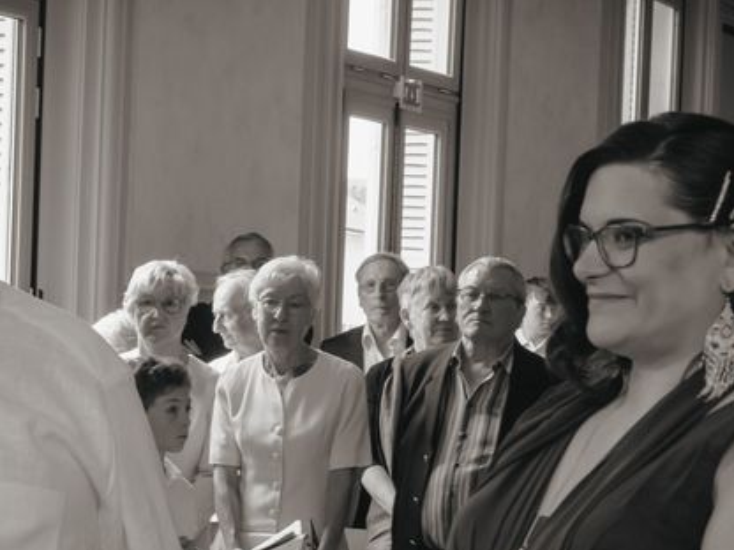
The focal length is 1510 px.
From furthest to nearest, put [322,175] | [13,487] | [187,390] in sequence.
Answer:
[322,175]
[187,390]
[13,487]

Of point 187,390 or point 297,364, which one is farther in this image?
point 297,364

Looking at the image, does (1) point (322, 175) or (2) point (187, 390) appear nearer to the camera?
(2) point (187, 390)

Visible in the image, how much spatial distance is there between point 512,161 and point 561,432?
27.3 ft

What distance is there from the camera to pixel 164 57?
279 inches

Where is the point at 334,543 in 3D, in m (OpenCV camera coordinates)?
(-0.10, 0.81, 4.55)

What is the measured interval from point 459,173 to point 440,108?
19.5 inches

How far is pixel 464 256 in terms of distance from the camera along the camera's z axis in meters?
10.2

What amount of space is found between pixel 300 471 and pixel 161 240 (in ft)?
8.75

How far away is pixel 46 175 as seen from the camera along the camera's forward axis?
664 centimetres

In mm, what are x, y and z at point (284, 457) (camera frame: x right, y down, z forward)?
(-250, 556, 4588)

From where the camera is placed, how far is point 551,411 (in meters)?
2.18

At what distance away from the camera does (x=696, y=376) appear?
6.39 feet

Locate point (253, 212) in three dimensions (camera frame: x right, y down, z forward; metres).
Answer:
(-0.57, -0.32, 7.61)

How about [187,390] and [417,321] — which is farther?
[417,321]

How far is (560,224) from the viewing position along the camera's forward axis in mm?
2124

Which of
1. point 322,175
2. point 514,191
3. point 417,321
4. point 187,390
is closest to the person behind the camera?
point 187,390

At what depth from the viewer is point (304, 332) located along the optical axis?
4.75 meters

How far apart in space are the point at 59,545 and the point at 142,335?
122 inches

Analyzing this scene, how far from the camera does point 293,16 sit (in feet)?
25.4

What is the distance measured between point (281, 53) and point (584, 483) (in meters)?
5.97

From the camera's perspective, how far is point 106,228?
6.66m

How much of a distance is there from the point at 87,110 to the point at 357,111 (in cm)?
238
